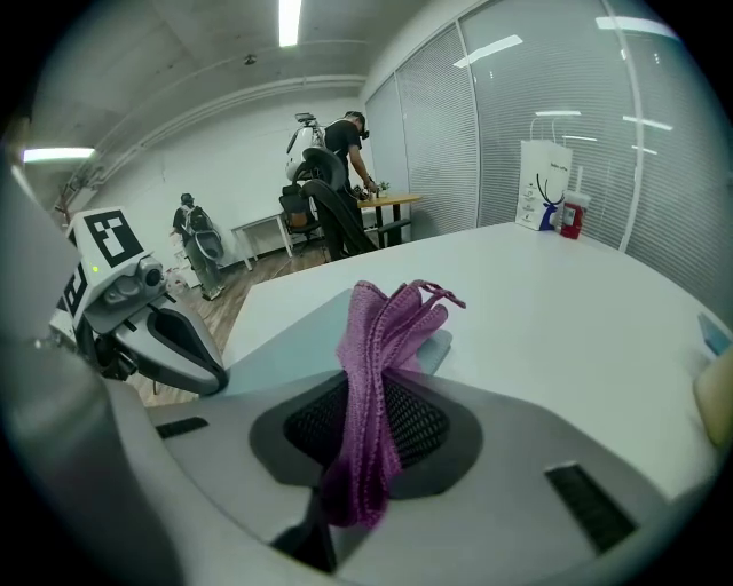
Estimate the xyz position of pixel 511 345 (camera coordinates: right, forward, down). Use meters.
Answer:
(0.139, 0.138, 0.056)

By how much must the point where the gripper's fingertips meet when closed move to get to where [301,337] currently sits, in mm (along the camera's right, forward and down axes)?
(-67, 72, 0)

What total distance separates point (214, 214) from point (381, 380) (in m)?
3.945

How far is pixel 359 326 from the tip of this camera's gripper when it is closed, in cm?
2.9

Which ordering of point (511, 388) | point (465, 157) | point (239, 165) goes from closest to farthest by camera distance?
point (511, 388), point (465, 157), point (239, 165)

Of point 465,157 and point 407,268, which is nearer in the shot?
point 407,268

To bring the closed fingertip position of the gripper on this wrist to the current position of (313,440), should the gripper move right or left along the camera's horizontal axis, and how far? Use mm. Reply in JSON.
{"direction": "left", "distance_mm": 18}

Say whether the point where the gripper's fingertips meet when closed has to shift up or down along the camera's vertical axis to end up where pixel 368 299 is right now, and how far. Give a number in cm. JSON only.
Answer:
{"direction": "up", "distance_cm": 4.6}

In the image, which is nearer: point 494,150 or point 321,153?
point 321,153

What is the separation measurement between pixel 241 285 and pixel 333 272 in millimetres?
2623

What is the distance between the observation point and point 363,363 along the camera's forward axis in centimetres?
9.7

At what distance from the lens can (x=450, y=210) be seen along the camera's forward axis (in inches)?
64.41

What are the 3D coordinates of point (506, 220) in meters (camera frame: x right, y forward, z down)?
(1.063, 1.083, -0.528)

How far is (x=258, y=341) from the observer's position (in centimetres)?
19.3

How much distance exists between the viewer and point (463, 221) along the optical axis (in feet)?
5.017

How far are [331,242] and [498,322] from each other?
60.08 inches

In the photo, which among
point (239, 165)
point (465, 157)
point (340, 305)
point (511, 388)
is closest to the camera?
point (511, 388)

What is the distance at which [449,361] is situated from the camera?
0.140 m

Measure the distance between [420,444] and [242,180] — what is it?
150.81 inches

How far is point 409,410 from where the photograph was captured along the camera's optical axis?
0.071 metres

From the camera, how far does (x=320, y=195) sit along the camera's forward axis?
42.4cm

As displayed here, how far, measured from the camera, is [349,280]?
0.951ft

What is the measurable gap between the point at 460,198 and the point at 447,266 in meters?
1.612

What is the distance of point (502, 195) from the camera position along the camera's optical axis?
104.4 cm

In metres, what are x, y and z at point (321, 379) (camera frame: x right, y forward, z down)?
(-0.027, 0.089, 0.051)

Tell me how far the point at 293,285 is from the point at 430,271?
24.2 centimetres
